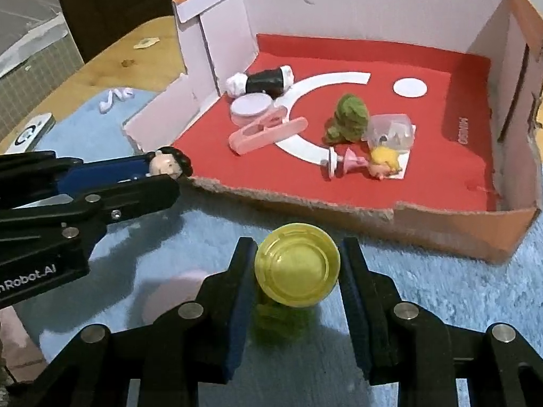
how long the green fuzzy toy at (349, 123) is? 3.7 cm
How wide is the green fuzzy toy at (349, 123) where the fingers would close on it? 2.6 cm
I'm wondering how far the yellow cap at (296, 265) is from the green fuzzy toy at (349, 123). 14.5 cm
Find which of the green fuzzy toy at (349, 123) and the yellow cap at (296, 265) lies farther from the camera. The green fuzzy toy
